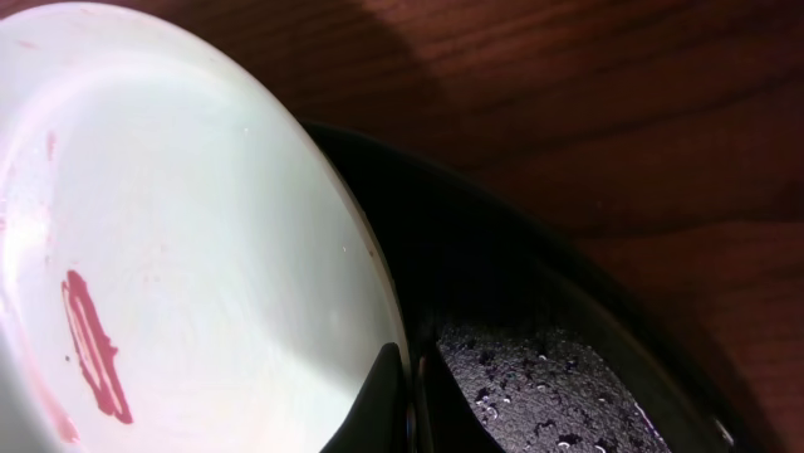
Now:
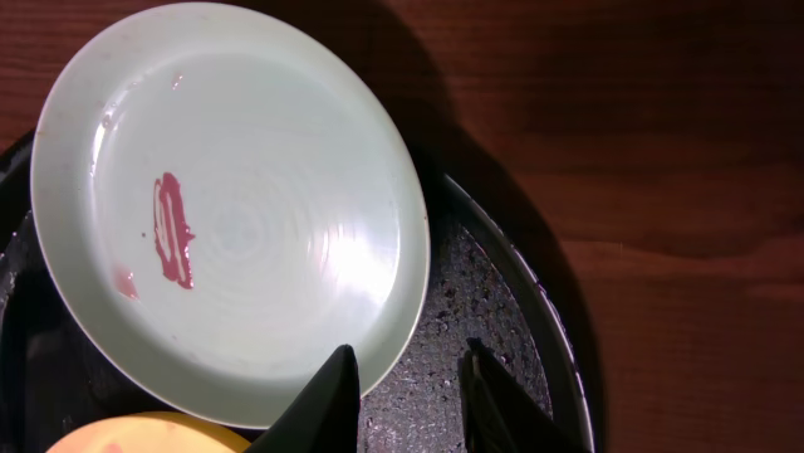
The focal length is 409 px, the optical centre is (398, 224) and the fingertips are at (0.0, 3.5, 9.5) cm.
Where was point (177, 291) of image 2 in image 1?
[118, 426]
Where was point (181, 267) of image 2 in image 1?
[114, 394]
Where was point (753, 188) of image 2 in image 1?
out of view
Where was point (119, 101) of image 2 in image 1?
[2, 190]
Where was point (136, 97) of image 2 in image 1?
[17, 180]
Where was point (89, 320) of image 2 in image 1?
out of view
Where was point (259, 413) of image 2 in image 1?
out of view
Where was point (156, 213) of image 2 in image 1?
[72, 326]
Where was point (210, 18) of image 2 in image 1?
[71, 31]
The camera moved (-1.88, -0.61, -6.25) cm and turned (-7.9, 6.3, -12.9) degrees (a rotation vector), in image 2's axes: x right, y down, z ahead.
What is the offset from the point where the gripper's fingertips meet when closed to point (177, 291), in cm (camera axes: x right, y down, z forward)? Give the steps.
Same point in image 1: (118, 426)
Lens distortion: small
Corrected for the turn = (118, 426) rotated by (7.9, -6.3, 12.9) degrees = (28, 301)
Shift in x = 28 - 177 = -149 px
Pixels from centre = 28 - 398 = -370 px
Depth = (focal length · move right - pixels from centre · move ahead) / shift = (409 · (-1.88) - (-370) · (-6.25)) / (-149) = (-768.92 - 2312.5) / (-149) = -3081.42 / (-149) = 20.7 cm
Right of the camera = (x - centre x) · depth / focal length = (177 - 398) · 20.7 / 409 = -11.2 cm
Down from the camera = (y - centre y) · depth / focal length = (291 - 224) · 20.7 / 409 = 3.4 cm
Offset = (right, down, depth) - fingertips = (-11.2, 3.4, 20.7) - (0.0, 3.5, 9.5) = (-11.2, -0.1, 11.2) cm
Is that point where the fingertips would close? no
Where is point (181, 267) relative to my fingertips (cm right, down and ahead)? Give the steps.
Same point in image 1: (114, 394)
Lens distortion: small
Corrected for the turn = (114, 394) rotated by (7.9, -6.3, 12.9) degrees = (27, 269)
Shift in x = 27 - 181 = -154 px
Pixels from centre = 27 - 398 = -371 px
Depth = (focal length · move right - pixels from centre · move ahead) / shift = (409 · (-1.88) - (-371) · (-6.25)) / (-154) = (-768.92 - 2318.75) / (-154) = -3087.67 / (-154) = 20.0 cm
Right of the camera = (x - centre x) · depth / focal length = (181 - 398) · 20.0 / 409 = -10.6 cm
Down from the camera = (y - centre y) · depth / focal length = (267 - 224) · 20.0 / 409 = 2.1 cm
Offset = (right, down, depth) - fingertips = (-10.6, 2.1, 20.0) - (0.0, 3.5, 9.5) = (-10.6, -1.4, 10.5) cm
Is that point where the fingertips would close? no
